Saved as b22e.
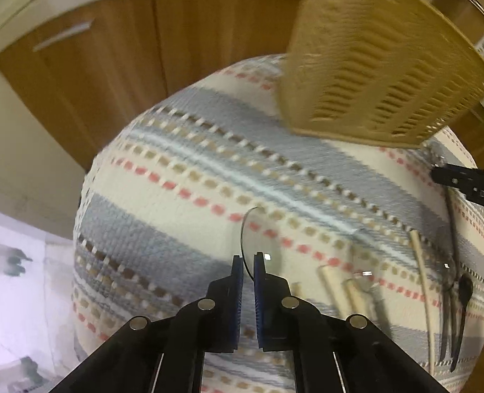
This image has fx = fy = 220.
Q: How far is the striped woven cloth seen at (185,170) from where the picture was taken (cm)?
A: Estimated at 15.5 centimeters.
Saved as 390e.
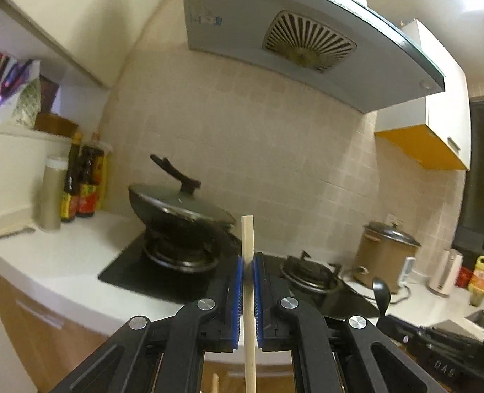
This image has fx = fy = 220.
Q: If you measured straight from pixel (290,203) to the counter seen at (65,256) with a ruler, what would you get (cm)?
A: approx 83.2 centimeters
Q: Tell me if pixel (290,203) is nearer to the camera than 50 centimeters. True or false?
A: false
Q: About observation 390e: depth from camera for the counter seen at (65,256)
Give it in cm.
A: 35.1 centimeters, roughly.
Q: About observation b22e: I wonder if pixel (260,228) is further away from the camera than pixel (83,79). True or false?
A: false
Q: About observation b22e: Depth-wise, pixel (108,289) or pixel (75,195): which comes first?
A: Looks like pixel (108,289).
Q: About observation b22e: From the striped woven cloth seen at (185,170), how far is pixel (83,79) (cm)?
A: Close to 38.4 centimeters.
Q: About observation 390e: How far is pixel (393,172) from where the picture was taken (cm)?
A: Estimated at 98.2 centimeters.
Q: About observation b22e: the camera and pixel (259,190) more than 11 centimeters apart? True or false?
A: true
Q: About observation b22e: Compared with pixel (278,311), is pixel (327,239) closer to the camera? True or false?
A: false
